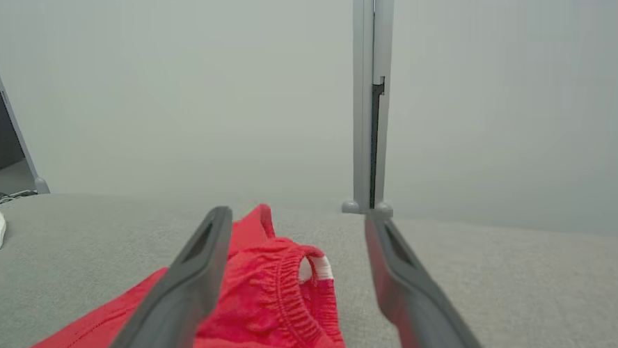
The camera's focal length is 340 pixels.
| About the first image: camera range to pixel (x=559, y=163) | 60.0 centimetres |
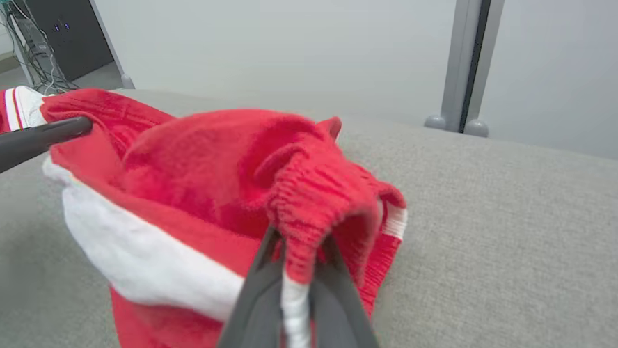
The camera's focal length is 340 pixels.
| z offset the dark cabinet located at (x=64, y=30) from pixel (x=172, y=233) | 172.9 centimetres |
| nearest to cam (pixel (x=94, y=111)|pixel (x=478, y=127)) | pixel (x=94, y=111) |
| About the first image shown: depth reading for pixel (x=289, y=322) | 19.2 centimetres |
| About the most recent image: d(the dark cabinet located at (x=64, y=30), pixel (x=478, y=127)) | 216.1 centimetres |
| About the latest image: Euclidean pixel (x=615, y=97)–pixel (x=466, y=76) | 20.9 centimetres |
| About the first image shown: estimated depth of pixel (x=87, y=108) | 86.9 centimetres |
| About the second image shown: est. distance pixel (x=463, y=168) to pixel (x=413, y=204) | 7.2 centimetres |
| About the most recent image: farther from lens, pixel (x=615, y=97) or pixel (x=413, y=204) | pixel (x=615, y=97) |
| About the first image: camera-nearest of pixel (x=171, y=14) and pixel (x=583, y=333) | pixel (x=583, y=333) |
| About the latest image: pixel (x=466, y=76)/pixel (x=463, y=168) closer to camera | pixel (x=463, y=168) |
